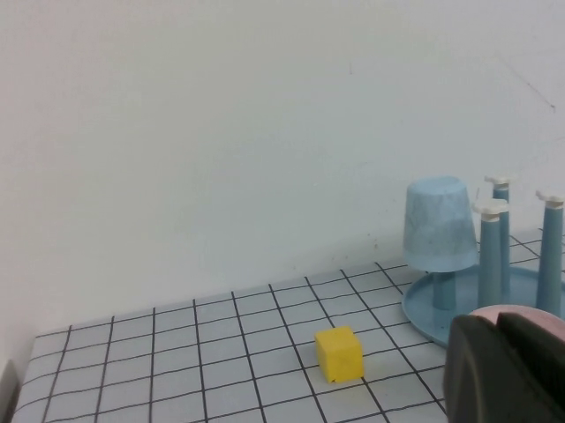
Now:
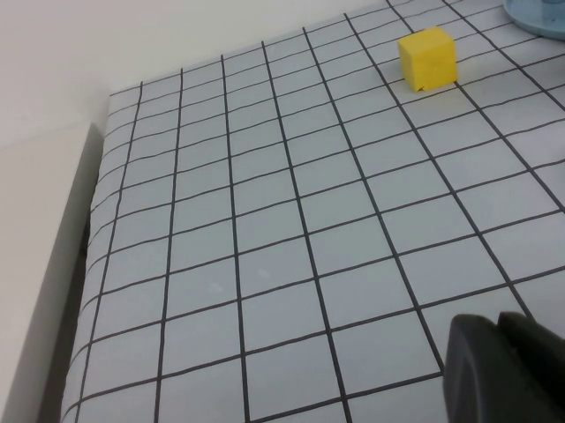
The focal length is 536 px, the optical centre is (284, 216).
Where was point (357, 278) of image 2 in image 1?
out of view
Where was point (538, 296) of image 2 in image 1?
out of view
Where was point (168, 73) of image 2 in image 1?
[98, 320]
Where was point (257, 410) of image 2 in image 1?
out of view
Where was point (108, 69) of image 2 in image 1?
[39, 311]
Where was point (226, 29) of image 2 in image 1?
[162, 286]
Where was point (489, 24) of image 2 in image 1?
[390, 320]
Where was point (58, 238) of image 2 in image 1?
out of view
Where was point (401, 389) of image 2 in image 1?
out of view
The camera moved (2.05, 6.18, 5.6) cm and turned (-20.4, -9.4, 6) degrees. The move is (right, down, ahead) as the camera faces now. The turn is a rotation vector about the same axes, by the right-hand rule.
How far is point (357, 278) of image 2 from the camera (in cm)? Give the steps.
In image 1: out of view, so can't triangulate
Estimated depth ≈ 30.2 cm
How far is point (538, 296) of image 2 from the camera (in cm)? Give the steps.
In image 1: out of view, so can't triangulate
Estimated depth ≈ 26.4 cm
